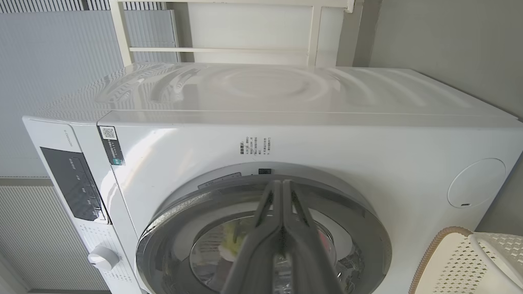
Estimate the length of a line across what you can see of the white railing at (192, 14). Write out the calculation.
Real size: about 72.1 cm
Edge pixels: (111, 14), (320, 14)
Size in the image = 320 - 111 = 209 px
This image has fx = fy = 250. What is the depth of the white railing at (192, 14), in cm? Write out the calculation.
Depth = focal length * real size / size in the image = 250 * 72.1 / 209 = 86.2 cm
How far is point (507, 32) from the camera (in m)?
0.414
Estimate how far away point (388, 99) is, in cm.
44.7
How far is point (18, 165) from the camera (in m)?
1.157
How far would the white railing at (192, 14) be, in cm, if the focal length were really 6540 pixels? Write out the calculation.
Depth = focal length * real size / size in the image = 6540 * 72.1 / 209 = 2256.1 cm
